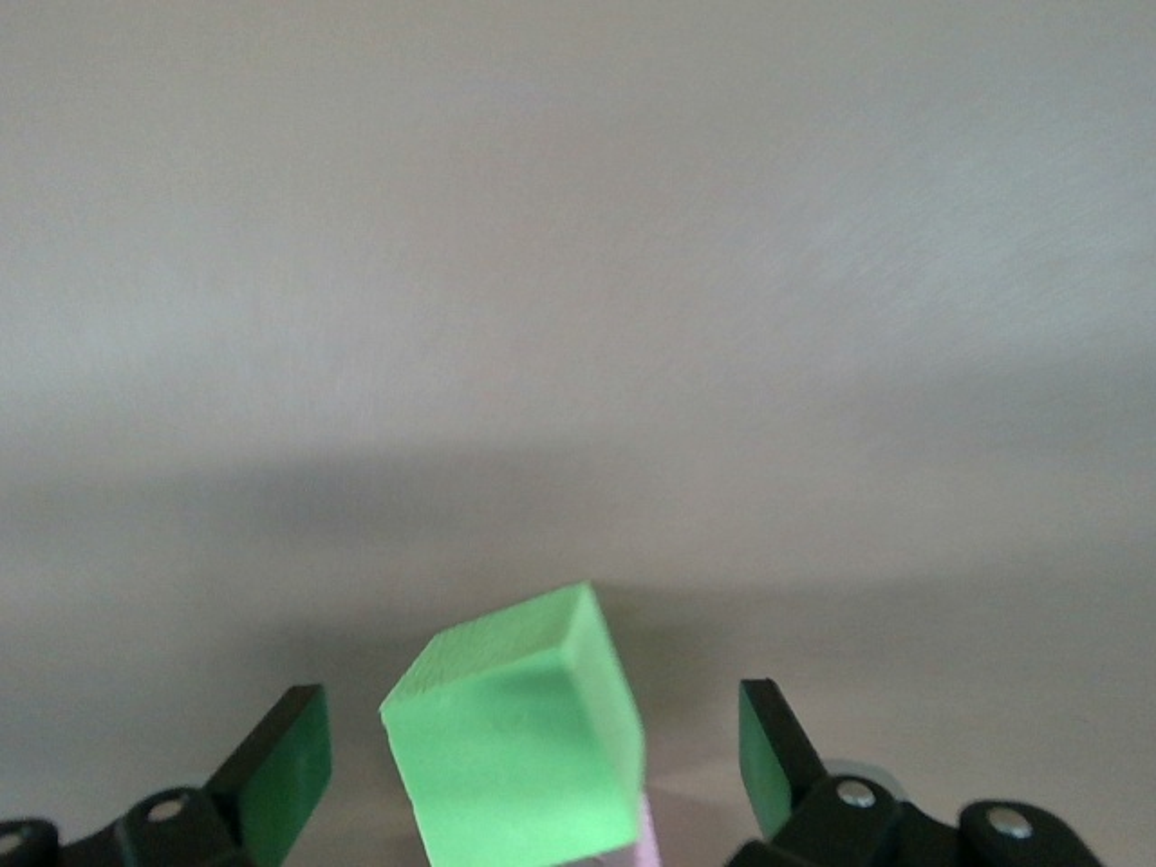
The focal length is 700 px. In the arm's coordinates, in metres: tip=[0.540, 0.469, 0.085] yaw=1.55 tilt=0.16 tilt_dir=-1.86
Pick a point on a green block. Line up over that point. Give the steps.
Green block: pixel (512, 717)
Spot straight below the gripper: (543, 676)
Gap right in the picture ≈ -0.008 m
Gap up in the picture ≈ -0.010 m
Picture right, in the arm's axes = (cos(yaw), sin(yaw)) = (cos(1.55), sin(1.55)) = (0.021, 1.000)
Picture up, in the arm's axes = (-sin(yaw), cos(yaw)) = (-1.000, 0.021)
Move = gap right · picture right + gap up · picture up = -0.008 · (0.021, 1.000) + (-0.010) · (-1.000, 0.021) = (0.010, -0.008) m
New position = tip + move = (0.540, 0.469) + (0.010, -0.008) = (0.550, 0.461) m
Distance to move = √(0.010² + (-0.008)²) = 0.013 m
Lined up before moving (within 0.02 m)? 0.013 < 0.02, so yes
